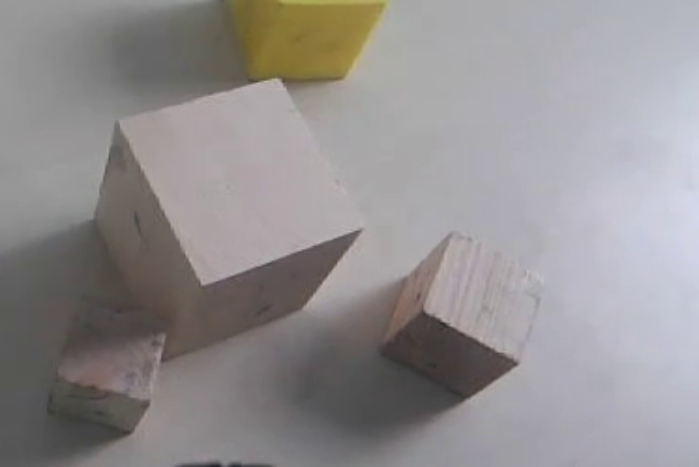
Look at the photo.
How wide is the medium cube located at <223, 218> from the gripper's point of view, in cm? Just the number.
10.4

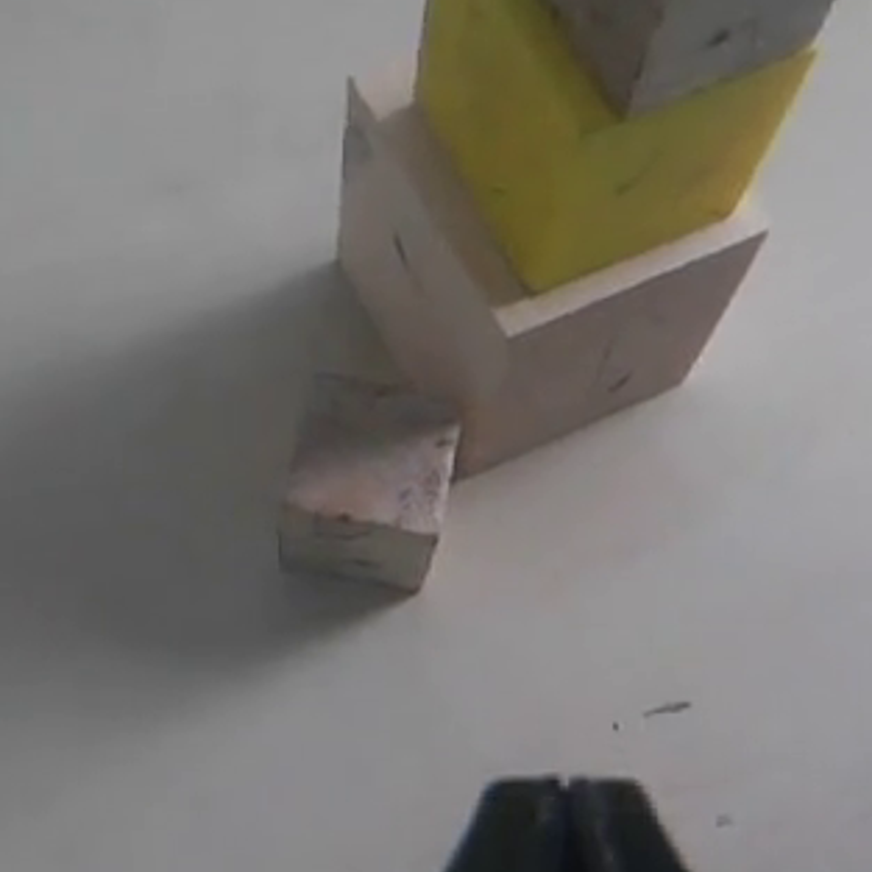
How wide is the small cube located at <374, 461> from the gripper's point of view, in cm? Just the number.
3.9

